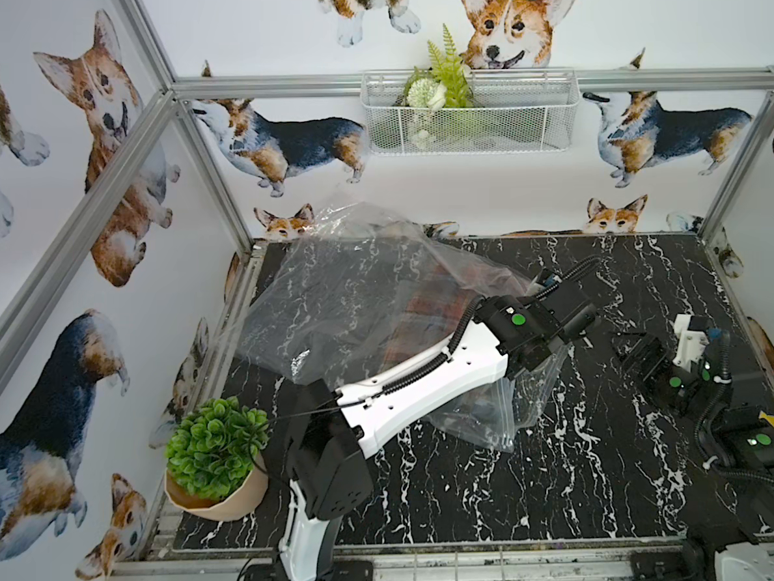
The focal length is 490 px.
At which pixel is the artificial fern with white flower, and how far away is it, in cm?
(435, 98), 82.8 cm
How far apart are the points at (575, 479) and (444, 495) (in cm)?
23.2
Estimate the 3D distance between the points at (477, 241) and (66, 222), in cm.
82.0
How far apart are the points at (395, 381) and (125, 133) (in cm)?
69.5
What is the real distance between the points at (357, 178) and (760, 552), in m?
1.00
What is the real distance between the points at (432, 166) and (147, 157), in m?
0.56
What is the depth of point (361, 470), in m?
0.47
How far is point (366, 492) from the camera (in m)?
0.51
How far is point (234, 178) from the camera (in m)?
1.11
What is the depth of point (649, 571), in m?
0.76
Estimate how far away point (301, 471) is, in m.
0.50
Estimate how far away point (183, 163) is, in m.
1.01
